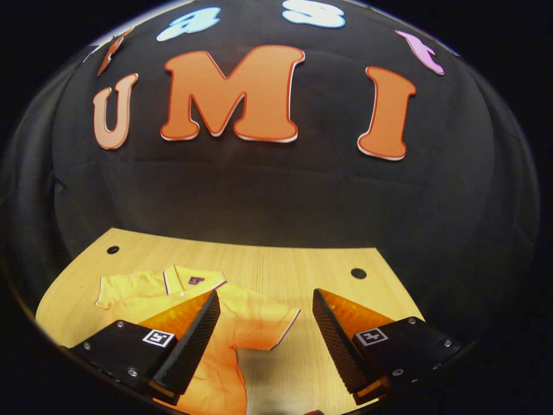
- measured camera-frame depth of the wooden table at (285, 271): 49.1 centimetres
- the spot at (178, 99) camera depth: 33.7 centimetres
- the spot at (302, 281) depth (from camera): 45.3 centimetres
